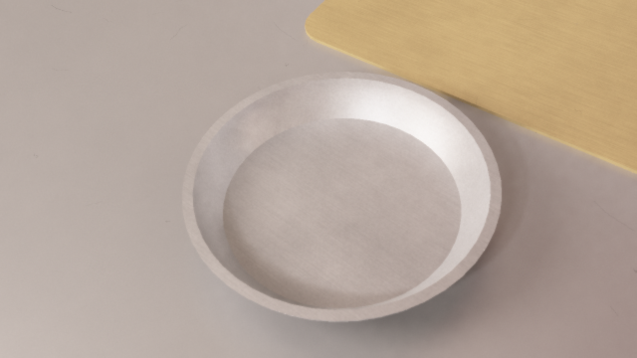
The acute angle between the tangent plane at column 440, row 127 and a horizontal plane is 58°.
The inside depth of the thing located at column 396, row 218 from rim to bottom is 0.013 meters.
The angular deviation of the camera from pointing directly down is 40°.
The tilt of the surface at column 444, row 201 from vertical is 90°.
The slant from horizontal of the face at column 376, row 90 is 61°.
